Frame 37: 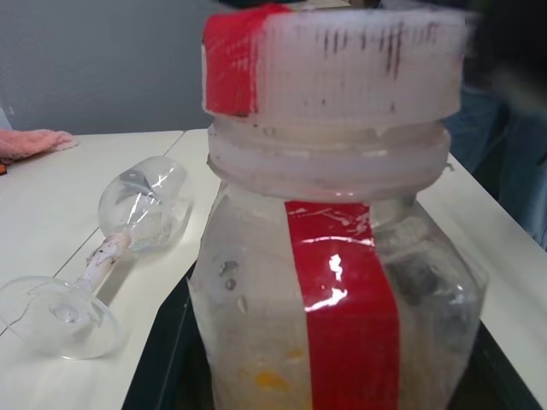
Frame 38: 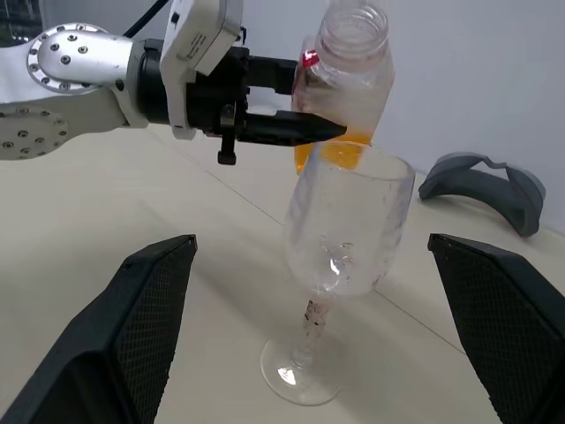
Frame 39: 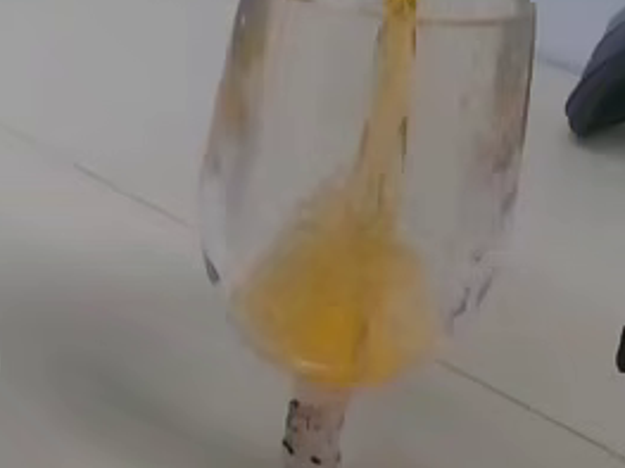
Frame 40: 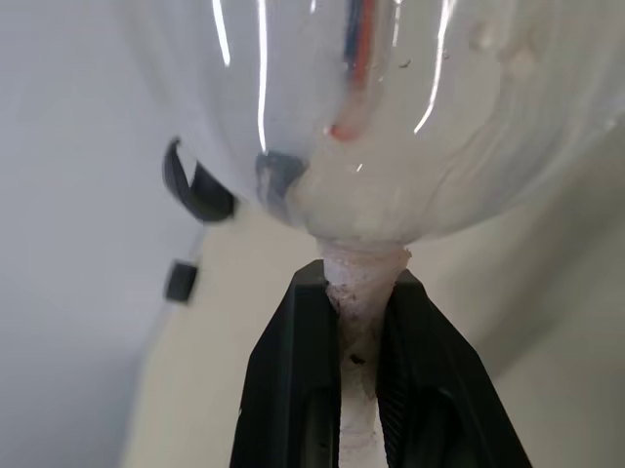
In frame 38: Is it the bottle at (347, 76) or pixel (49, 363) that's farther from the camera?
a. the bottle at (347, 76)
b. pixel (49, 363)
a
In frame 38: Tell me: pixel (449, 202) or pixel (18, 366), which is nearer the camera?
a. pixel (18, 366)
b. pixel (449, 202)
a
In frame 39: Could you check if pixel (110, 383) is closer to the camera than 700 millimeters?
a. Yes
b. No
a
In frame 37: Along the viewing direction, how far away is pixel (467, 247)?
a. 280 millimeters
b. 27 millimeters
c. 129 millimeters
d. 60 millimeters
a
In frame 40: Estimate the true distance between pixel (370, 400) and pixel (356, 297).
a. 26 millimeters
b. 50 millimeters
a
